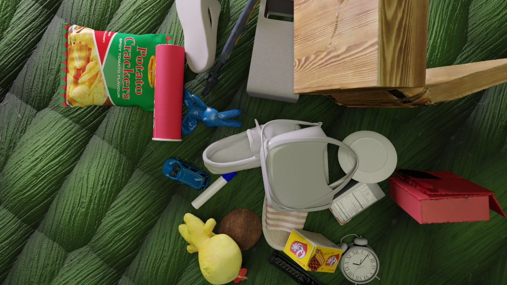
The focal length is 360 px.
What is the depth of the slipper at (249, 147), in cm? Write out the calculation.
Edges: (210, 172), (299, 124)
Physical size across the view ≈ 23.8 cm
Size in the image = √((299 − 210)² + (172 − 124)²) = 101 px
Depth = focal length × physical size / size in the image = 360 × 23.8 / 101 = 84.8 cm
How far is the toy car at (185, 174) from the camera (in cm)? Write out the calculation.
Edges: (164, 163), (207, 185)
Physical size across the view ≈ 12.1 cm
Size in the image = √((207 − 164)² + (185 − 163)²) = 48 px
Depth = focal length × physical size / size in the image = 360 × 12.1 / 48 = 90.8 cm
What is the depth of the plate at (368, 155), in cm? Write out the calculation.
Edges: (337, 156), (397, 156)
Physical size across the view ≈ 13.9 cm
Size in the image = 397 − 337 = 60 px
Depth = focal length × physical size / size in the image = 360 × 13.9 / 60 = 83.4 cm
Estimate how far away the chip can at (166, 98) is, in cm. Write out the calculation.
Edges: (170, 44), (167, 140)
Physical size across the view ≈ 22.9 cm
Size in the image = √((170 − 167)² + (140 − 44)²) = 96 px
Depth = focal length × physical size / size in the image = 360 × 22.9 / 96 = 85.9 cm
